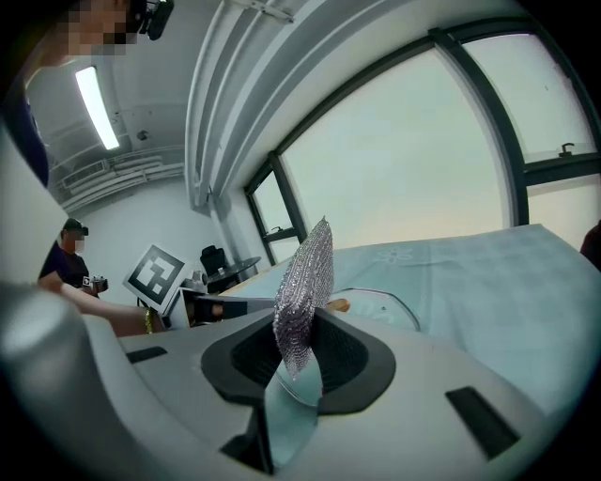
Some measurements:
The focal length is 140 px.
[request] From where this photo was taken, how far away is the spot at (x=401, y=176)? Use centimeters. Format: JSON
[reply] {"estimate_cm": 72.0}
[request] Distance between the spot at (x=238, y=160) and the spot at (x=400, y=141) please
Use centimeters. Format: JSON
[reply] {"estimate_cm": 154.5}
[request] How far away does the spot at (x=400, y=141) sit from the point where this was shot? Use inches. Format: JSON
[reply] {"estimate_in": 25.2}
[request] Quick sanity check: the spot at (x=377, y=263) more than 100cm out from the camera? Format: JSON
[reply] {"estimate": false}
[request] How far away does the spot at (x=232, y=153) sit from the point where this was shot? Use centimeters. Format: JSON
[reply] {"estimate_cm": 145.6}
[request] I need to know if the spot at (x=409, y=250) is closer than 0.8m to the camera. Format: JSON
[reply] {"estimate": true}
